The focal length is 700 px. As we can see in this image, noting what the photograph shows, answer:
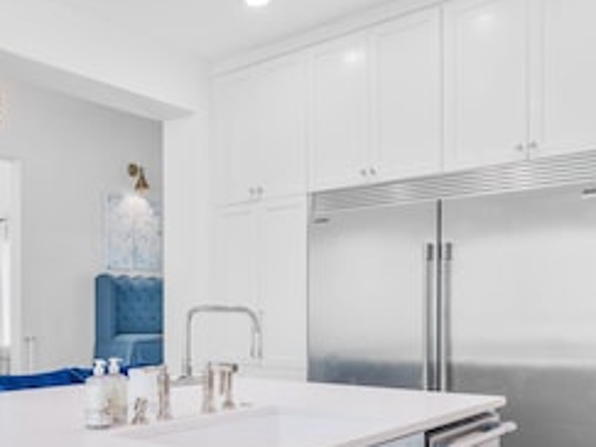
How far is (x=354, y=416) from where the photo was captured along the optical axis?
6.81ft

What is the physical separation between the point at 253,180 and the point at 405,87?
102 centimetres

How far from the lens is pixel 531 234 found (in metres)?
3.43

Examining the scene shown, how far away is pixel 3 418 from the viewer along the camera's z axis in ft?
5.71

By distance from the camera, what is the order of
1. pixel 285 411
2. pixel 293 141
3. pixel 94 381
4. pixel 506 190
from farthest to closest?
pixel 293 141 → pixel 506 190 → pixel 285 411 → pixel 94 381

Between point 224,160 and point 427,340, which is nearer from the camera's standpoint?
point 427,340

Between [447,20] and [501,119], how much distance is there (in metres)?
0.59

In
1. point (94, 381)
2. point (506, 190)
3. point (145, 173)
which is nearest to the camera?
point (94, 381)

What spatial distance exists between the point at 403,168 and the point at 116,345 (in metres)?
3.48

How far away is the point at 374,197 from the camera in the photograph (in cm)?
392

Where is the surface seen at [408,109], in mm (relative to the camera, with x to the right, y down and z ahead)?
(520, -551, 3868)

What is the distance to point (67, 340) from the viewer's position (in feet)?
20.4

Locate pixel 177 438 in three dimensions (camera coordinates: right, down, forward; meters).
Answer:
(-0.32, 0.56, 1.77)

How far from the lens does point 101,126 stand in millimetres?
6946

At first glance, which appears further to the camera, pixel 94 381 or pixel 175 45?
pixel 175 45

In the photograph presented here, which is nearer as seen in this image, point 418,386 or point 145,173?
point 418,386

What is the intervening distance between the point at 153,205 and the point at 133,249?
0.65 metres

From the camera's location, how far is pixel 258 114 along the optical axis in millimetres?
4424

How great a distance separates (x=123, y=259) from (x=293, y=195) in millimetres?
3321

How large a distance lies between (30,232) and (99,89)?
2.43m

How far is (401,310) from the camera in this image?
3.71 metres

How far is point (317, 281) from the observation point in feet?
13.2

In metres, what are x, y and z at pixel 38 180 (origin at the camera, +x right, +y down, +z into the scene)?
(-2.35, -0.39, 6.15)
